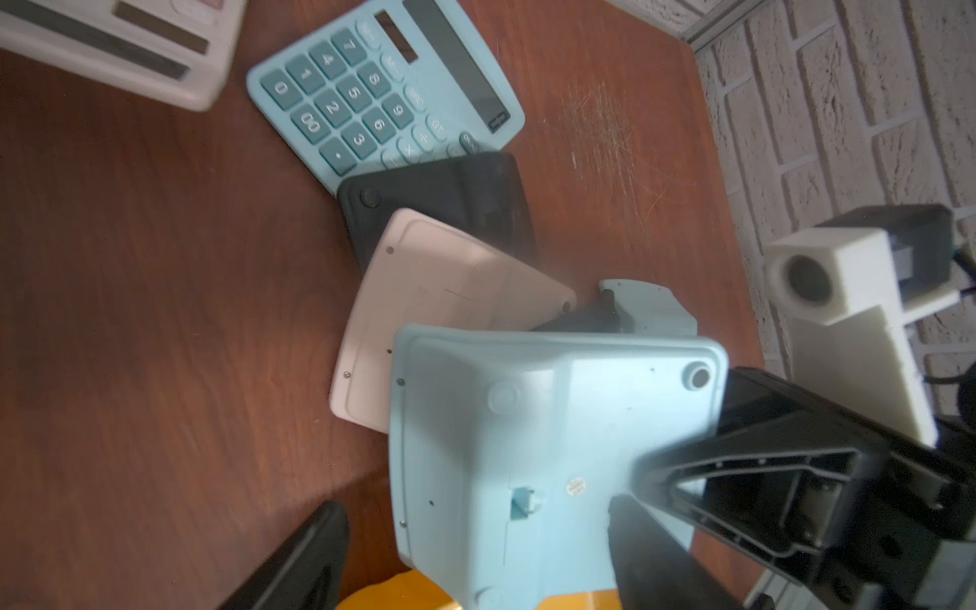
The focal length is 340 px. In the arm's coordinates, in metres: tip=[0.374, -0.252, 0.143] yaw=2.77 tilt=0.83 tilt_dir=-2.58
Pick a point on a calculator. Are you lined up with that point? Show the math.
Calculator: pixel (388, 92)
Spot straight below the gripper: (409, 466)
Offset right in the image ≈ 0.001 m
Offset up in the image ≈ 0.201 m
Image right, in the arm's axes = (cos(yaw), sin(yaw)) = (cos(2.77), sin(2.77)) = (-0.932, 0.363)
Image up, in the arm's axes = (-sin(yaw), cos(yaw)) = (-0.363, -0.932)
Move = offset right × image right + offset up × image up = 0.001 × (-0.932, 0.363) + 0.201 × (-0.363, -0.932) = (-0.074, -0.187) m
New position = tip + move = (0.374, -0.252) + (-0.074, -0.187) = (0.300, -0.439) m
Length of the move = √((-0.074)² + (-0.187)²) = 0.201 m
Lined up (within 0.02 m)? 0.201 ≥ 0.02, so no
